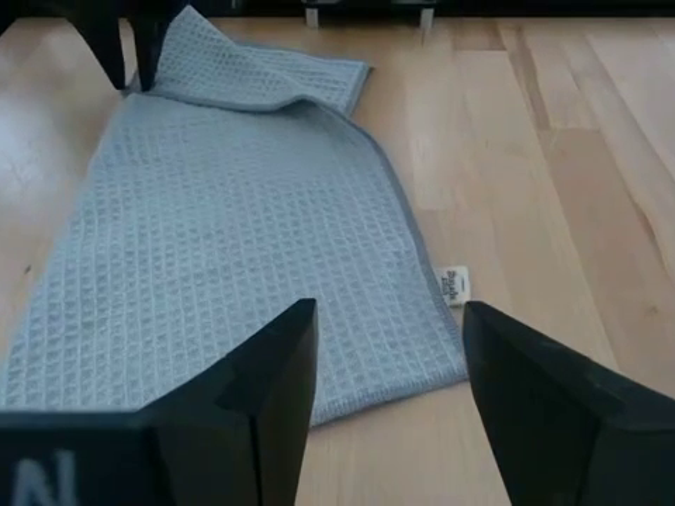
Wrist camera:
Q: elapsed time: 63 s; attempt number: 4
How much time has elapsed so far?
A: 63 seconds
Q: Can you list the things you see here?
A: I can see a grey-blue cloth with a small white tag, a light wooden surface, and some black gripper fingers.
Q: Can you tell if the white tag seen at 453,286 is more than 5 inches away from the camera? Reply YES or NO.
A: YES.
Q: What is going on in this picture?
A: A waffle-textured cloth lies on a pale wooden surface with one far corner folded over near a dark gripper, while another gripper's black fingers frame the foreground.
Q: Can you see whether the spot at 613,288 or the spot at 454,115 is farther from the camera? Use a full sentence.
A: Between the spot at 613,288 and the spot at 454,115, the one lying at greater depth is the spot at 454,115.
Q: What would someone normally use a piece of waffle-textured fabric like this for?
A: Wiping or drying things
